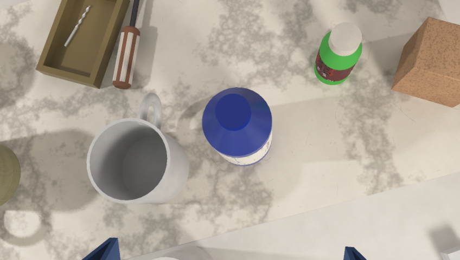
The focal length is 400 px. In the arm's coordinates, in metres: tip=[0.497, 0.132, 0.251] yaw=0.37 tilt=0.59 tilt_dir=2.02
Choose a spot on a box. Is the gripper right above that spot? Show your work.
Box: at (431, 64)
Going straight down, the gripper lands at: (255, 225)
Gap right in the image ≈ 0.171 m
Gap up in the image ≈ 0.162 m
Image right, in the arm's axes = (cos(yaw), sin(yaw)) = (cos(0.37), sin(0.37)) = (0.932, 0.362)
Image up, in the arm's axes = (-sin(yaw), cos(yaw)) = (-0.362, 0.932)
Move = gap right × image right + gap up × image up = 0.171 × (0.932, 0.362) + 0.162 × (-0.362, 0.932) = (0.101, 0.213) m
Target = tip + move = (0.497, 0.132) + (0.101, 0.213) = (0.598, 0.345) m
Length of the move = √(0.101² + 0.213²) = 0.236 m
Lined up (within 0.02 m)? 0.236 ≥ 0.02, so no
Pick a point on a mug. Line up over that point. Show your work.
Mug: at (138, 159)
Going straight down, the gripper lands at: (255, 225)
Gap right in the image ≈ -0.141 m
Gap up in the image ≈ 0.072 m
Image right, in the arm's axes = (cos(yaw), sin(yaw)) = (cos(0.37), sin(0.37)) = (0.932, 0.362)
Image up, in the arm's axes = (-sin(yaw), cos(yaw)) = (-0.362, 0.932)
Move = gap right × image right + gap up × image up = -0.141 × (0.932, 0.362) + 0.072 × (-0.362, 0.932) = (-0.157, 0.016) m
Target = tip + move = (0.497, 0.132) + (-0.157, 0.016) = (0.340, 0.148) m
Length of the move = √((-0.157)² + 0.016²) = 0.158 m
Lined up to begin with (within 0.02 m)? 0.158 ≥ 0.02, so no
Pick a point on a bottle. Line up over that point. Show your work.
Bottle: at (238, 125)
Going straight down, the gripper lands at: (255, 225)
Gap right in the image ≈ -0.010 m
Gap up in the image ≈ 0.087 m
Image right, in the arm's axes = (cos(yaw), sin(yaw)) = (cos(0.37), sin(0.37)) = (0.932, 0.362)
Image up, in the arm's axes = (-sin(yaw), cos(yaw)) = (-0.362, 0.932)
Move = gap right × image right + gap up × image up = -0.010 × (0.932, 0.362) + 0.087 × (-0.362, 0.932) = (-0.041, 0.077) m
Target = tip + move = (0.497, 0.132) + (-0.041, 0.077) = (0.456, 0.209) m
Length of the move = √((-0.041)² + 0.077²) = 0.087 m
Lined up to begin with (within 0.02 m)? 0.087 ≥ 0.02, so no
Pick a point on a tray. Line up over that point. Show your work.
Tray: at (84, 43)
Going straight down, the gripper lands at: (255, 225)
Gap right in the image ≈ -0.221 m
Gap up in the image ≈ 0.220 m
Image right, in the arm's axes = (cos(yaw), sin(yaw)) = (cos(0.37), sin(0.37)) = (0.932, 0.362)
Image up, in the arm's axes = (-sin(yaw), cos(yaw)) = (-0.362, 0.932)
Move = gap right × image right + gap up × image up = -0.221 × (0.932, 0.362) + 0.220 × (-0.362, 0.932) = (-0.286, 0.125) m
Target = tip + move = (0.497, 0.132) + (-0.286, 0.125) = (0.211, 0.257) m
Length of the move = √((-0.286)² + 0.125²) = 0.312 m
Lined up to begin with (within 0.02 m)? 0.312 ≥ 0.02, so no
